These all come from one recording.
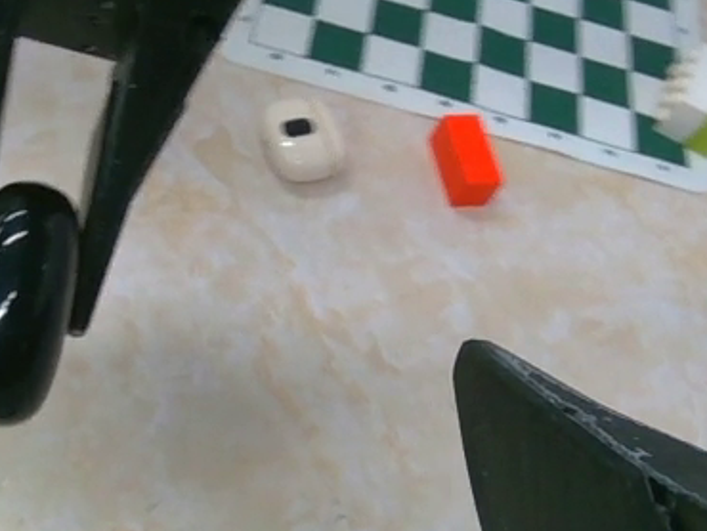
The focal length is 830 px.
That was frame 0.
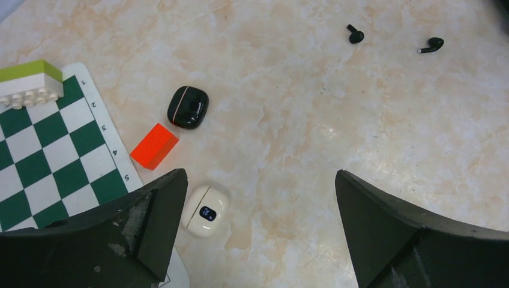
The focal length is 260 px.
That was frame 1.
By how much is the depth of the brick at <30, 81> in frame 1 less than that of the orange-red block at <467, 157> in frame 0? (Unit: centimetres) 16.3 cm
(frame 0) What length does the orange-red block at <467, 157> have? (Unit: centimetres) 5.7 cm
